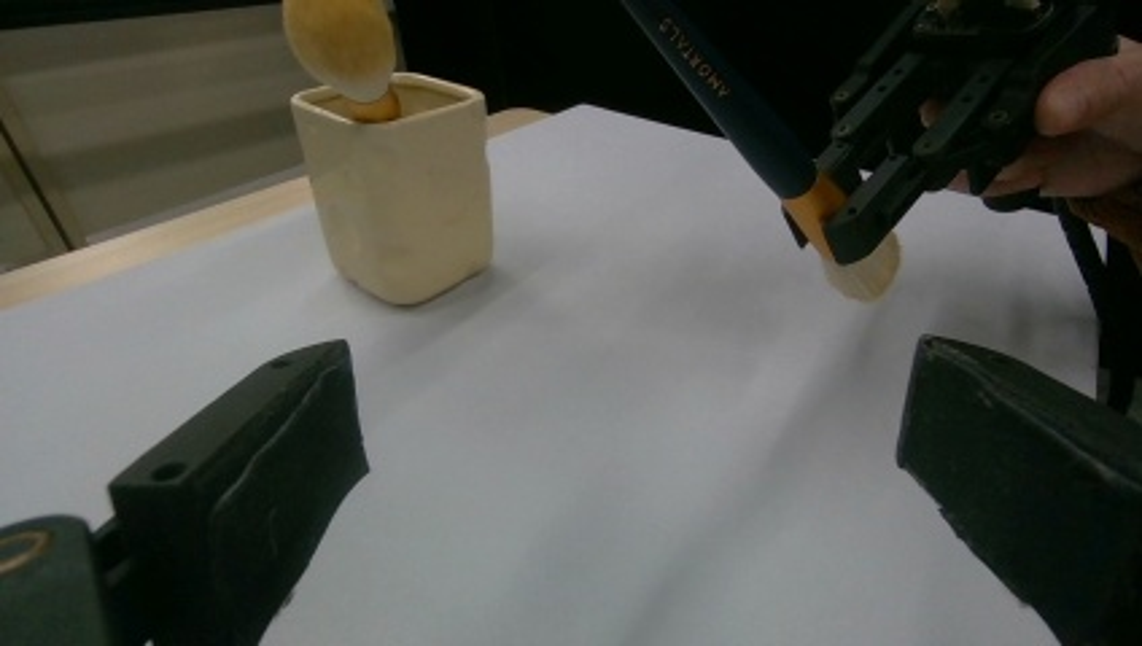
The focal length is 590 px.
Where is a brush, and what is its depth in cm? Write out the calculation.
Position in the image: (338, 30)
Edge pixels: (303, 64), (394, 56)
Size in pixels = sqrt((394 - 303)^2 + (64 - 56)^2) = 91 px
Physical size: about 3.7 cm
Depth = focal length * physical size / size in pixels = 590 * 3.7 / 91 = 24.0 cm
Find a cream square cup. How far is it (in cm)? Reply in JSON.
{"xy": [397, 170], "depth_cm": 28.6}
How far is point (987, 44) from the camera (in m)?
0.222
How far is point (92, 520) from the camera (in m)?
0.223
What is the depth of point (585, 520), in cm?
22.9
